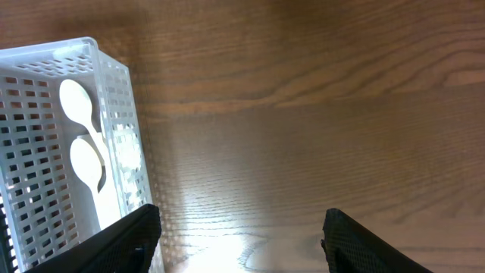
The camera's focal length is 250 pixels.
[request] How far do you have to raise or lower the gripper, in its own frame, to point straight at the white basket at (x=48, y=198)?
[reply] You'd move 12.0 cm down.
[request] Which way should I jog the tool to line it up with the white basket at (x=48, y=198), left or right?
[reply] My answer: left.
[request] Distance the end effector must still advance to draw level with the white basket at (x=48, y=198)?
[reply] Roughly 16.3 cm ahead of the tips.
